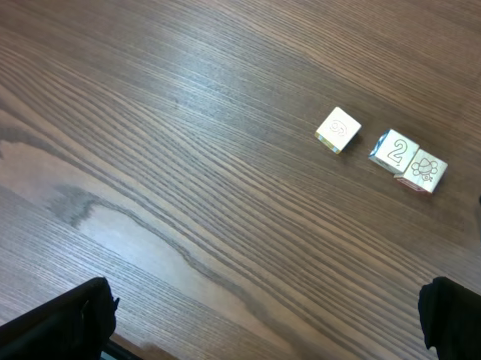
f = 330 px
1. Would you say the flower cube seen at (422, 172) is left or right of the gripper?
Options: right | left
right
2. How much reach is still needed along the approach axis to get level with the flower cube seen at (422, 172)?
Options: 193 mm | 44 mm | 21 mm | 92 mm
193 mm
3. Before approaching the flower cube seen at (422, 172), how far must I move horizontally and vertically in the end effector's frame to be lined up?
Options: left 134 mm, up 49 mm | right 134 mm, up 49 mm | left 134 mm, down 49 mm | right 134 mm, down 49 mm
right 134 mm, down 49 mm
